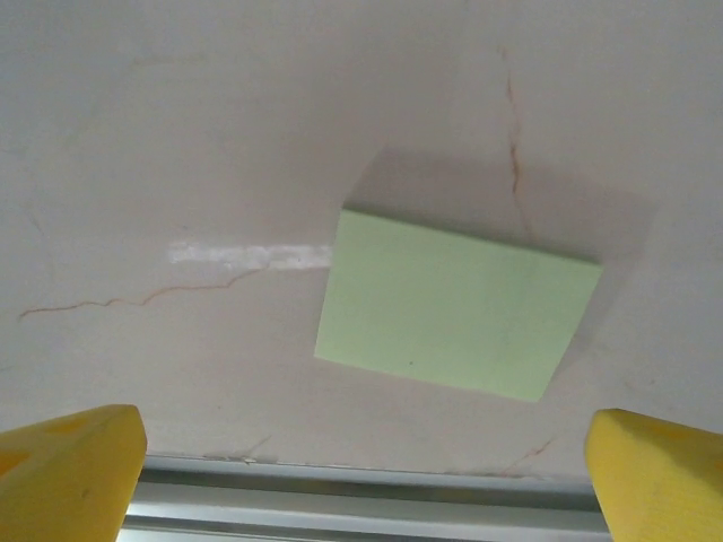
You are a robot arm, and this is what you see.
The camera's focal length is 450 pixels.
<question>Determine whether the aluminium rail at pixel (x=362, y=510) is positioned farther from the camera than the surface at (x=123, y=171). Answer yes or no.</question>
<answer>yes</answer>
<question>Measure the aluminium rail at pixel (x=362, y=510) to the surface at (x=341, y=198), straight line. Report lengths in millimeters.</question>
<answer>about 130 mm</answer>
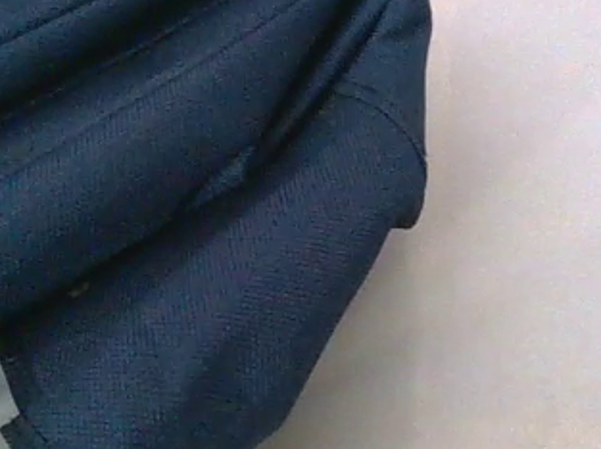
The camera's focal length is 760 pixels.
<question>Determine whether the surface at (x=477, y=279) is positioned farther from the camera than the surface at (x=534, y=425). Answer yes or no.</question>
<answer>yes</answer>
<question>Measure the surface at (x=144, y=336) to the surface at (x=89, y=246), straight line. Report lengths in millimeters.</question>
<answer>about 18 mm</answer>
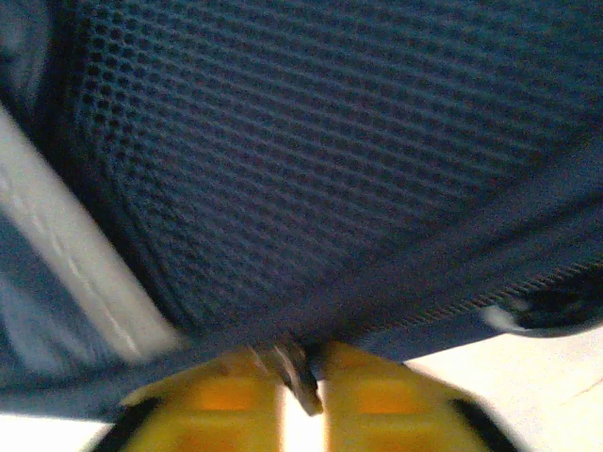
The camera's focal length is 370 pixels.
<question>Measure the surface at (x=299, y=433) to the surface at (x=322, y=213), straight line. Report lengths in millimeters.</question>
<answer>about 150 mm</answer>
